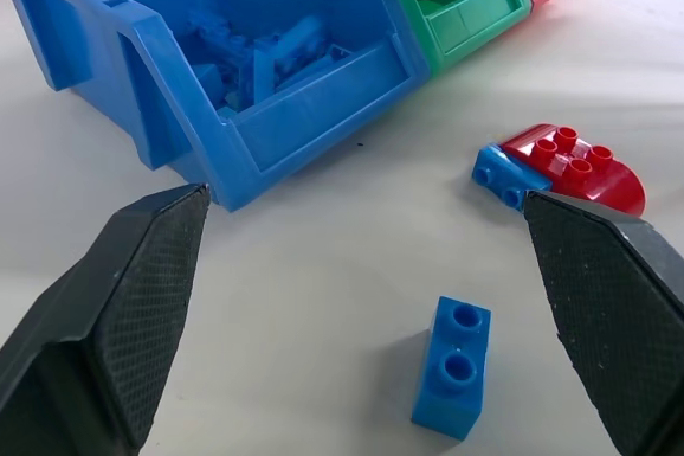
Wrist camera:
If you numbered the blue block at (x=451, y=381) and the red block at (x=584, y=171) from right to left, which would get number 1: the red block at (x=584, y=171) or the blue block at (x=451, y=381)?
The red block.
If the image were displayed upside down on a monitor, which of the red block at (x=584, y=171) or the green block at (x=465, y=14) would a viewer see further down the screen?
The green block.
If the blue block at (x=451, y=381) stays put and the red block at (x=584, y=171) is nudged sideways toward it, is the red block at (x=584, y=171) nudged left or right?
Left.
If the only one of the red block at (x=584, y=171) and the blue block at (x=451, y=381) left unmoved is the one nearest the lens, is the red block at (x=584, y=171) left unmoved?
No.
If the robot must leave behind whichever item appears nearer the bottom of the photo, which of the green block at (x=465, y=14) or the red block at (x=584, y=171) does it take?
The green block.
